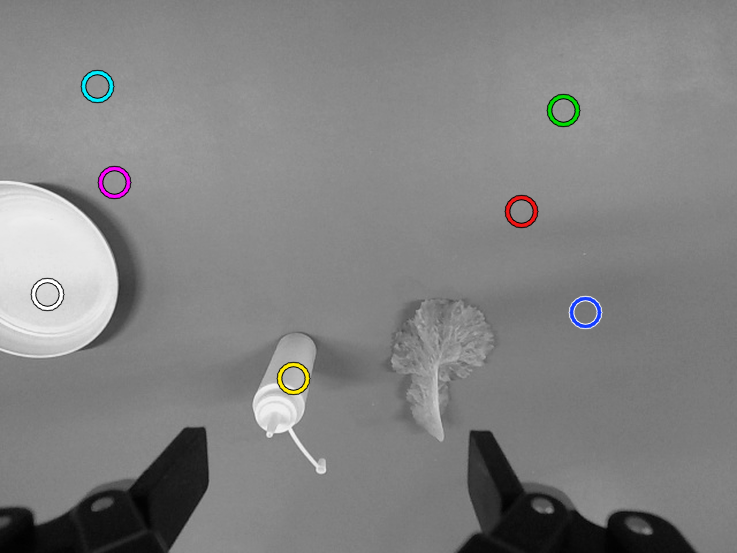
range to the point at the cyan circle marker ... 459 mm
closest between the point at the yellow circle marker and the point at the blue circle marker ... the point at the yellow circle marker
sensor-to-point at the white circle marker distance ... 505 mm
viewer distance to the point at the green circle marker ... 480 mm
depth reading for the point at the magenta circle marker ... 483 mm
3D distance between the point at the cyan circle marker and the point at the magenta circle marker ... 98 mm
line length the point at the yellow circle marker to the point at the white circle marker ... 315 mm
